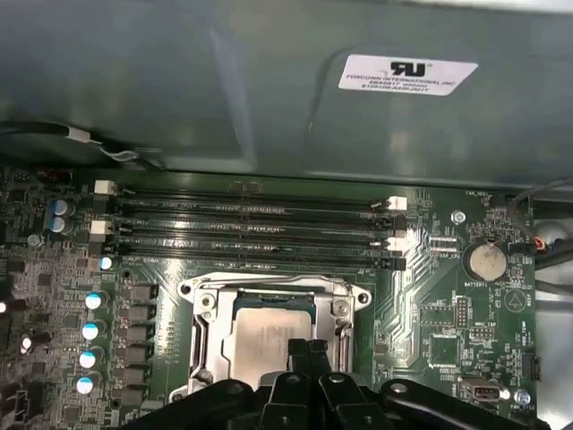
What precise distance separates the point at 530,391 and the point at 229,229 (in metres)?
0.18

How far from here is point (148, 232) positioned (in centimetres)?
18.8

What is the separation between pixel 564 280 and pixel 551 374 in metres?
0.06

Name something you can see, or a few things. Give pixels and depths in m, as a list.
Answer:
- cpu cover (269, 288): 0.186 m
- green motherboard (430, 305): 0.191 m

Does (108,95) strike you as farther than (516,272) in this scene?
No

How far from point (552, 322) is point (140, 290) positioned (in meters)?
0.23

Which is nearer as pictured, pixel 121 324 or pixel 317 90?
pixel 317 90

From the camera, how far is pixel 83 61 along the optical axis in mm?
94

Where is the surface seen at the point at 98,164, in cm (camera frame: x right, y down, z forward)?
(-10.0, -2.9, 18.9)

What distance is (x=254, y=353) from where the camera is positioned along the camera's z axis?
178mm

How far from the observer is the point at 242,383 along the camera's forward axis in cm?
11.3

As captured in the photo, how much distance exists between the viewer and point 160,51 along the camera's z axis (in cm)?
8.6

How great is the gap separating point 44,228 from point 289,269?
5.24 inches

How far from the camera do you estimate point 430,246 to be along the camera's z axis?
19.4 cm

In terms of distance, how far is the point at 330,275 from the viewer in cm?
18.9

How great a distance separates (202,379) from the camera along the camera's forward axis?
0.18 m

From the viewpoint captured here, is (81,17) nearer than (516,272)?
Yes

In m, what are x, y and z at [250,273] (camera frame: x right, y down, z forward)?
(-0.018, 0.029, 0.189)
